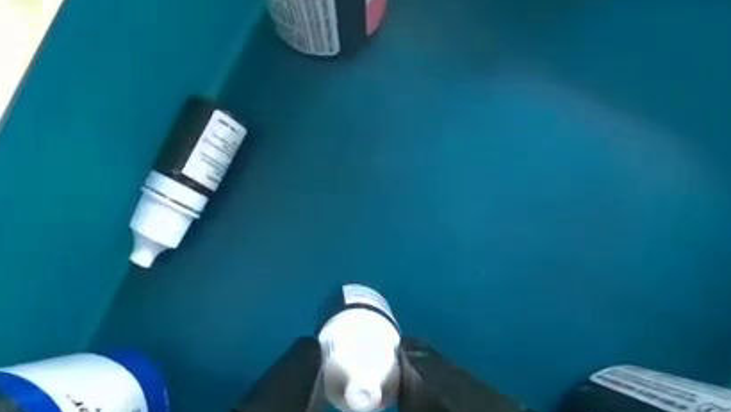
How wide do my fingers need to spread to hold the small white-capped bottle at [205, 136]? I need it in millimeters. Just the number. 17
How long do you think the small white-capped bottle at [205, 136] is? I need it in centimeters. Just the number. 4.8
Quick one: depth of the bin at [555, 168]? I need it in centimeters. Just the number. 16.4
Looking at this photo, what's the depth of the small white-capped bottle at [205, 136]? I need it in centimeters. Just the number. 15.4
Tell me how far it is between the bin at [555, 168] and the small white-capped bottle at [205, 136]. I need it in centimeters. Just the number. 9.8
